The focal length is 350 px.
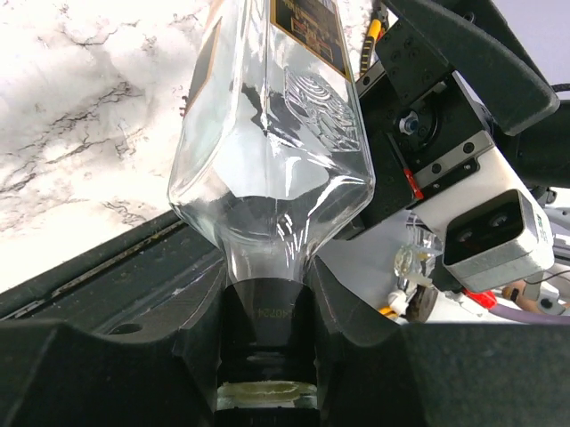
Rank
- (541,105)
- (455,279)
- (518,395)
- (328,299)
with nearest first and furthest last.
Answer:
(518,395) < (328,299) < (541,105) < (455,279)

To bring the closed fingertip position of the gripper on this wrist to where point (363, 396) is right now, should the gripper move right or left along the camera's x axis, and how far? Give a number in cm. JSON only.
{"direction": "right", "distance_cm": 1.9}

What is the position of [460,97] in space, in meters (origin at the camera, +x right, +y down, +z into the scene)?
(0.095, -0.066, 0.189)

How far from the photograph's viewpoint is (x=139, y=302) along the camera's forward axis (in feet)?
1.09

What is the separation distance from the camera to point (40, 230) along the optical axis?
0.25 meters

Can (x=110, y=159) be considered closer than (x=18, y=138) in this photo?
No

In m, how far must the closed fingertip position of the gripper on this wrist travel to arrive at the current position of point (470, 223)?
0.11

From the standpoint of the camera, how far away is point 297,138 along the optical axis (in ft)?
0.38

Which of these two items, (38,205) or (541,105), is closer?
(541,105)

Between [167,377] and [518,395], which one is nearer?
[518,395]

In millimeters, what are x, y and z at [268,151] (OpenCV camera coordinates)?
(-6, -22, 114)

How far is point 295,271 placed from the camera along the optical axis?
11.8 cm

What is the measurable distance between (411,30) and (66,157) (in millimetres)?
249

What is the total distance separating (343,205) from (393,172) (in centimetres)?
9.7

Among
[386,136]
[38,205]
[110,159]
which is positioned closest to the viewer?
[386,136]

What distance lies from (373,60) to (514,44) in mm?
415

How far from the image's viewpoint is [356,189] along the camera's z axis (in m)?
0.12

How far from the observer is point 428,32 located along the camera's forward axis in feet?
0.51

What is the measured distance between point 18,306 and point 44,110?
14.4cm

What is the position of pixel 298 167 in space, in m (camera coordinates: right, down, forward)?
(0.004, -0.017, 0.115)

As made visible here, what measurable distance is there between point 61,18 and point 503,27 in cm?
26.8

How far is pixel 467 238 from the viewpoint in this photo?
179 mm

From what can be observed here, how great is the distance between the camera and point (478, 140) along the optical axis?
0.587ft

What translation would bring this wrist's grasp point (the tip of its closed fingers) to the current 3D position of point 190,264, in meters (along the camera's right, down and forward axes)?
(-0.097, 0.031, 0.220)

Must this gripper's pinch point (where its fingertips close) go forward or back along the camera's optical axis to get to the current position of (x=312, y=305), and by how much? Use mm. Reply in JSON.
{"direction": "back", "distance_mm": 33}

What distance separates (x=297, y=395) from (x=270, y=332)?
0.02 meters

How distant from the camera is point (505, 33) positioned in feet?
0.53
